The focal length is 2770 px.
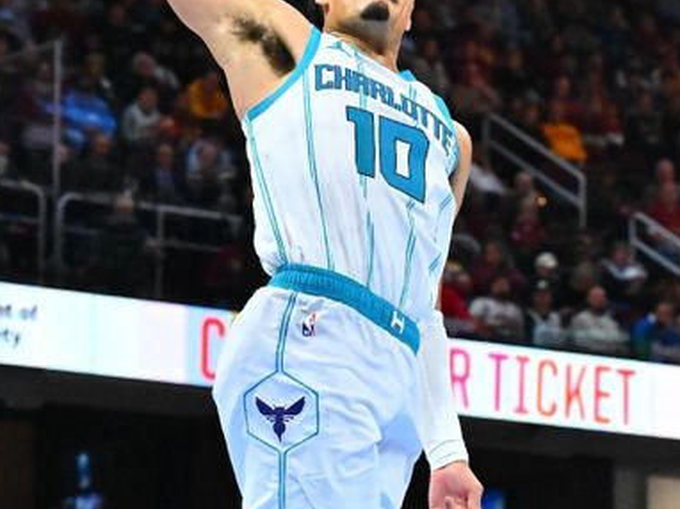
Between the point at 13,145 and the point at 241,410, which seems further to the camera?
the point at 13,145

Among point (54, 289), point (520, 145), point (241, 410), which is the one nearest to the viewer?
point (241, 410)

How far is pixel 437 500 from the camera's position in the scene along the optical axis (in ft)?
22.5

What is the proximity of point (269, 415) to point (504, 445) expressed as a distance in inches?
833

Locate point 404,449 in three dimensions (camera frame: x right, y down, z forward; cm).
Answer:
(16, 47, 671)

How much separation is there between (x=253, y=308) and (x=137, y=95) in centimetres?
1644

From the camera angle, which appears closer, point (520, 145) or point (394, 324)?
point (394, 324)

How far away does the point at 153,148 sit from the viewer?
71.7 feet

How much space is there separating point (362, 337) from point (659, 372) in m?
16.7

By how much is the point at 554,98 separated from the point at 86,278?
782cm

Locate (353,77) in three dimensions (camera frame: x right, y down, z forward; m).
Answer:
(0.03, -0.43, 6.70)

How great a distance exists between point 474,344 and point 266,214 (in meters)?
15.0

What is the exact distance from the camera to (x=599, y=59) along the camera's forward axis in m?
28.1

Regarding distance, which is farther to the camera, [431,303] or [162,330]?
[162,330]

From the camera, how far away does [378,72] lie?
6.77 metres

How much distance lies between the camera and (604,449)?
90.7 ft

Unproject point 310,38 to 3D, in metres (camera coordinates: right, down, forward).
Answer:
(-0.07, -0.52, 6.69)

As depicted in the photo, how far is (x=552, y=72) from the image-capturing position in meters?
27.6

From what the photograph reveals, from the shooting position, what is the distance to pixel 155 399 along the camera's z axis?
25.1m

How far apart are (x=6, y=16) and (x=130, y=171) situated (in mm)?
2285

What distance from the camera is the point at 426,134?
685 centimetres

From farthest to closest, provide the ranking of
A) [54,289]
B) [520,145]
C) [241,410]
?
[520,145] > [54,289] > [241,410]

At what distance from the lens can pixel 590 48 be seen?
28.4m
